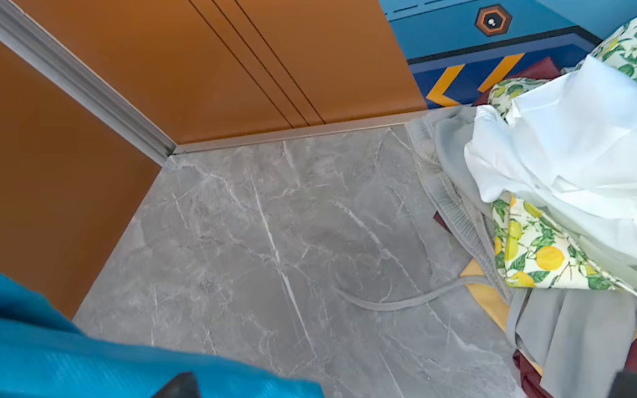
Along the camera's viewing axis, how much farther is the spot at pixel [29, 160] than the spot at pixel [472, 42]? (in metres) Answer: 0.314
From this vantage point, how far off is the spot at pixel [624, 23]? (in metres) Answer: 0.417
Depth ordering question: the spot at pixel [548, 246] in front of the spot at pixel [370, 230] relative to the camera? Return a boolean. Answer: True
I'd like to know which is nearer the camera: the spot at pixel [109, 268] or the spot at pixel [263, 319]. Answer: spot at pixel [263, 319]
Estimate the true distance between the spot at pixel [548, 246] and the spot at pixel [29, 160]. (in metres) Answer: 0.842
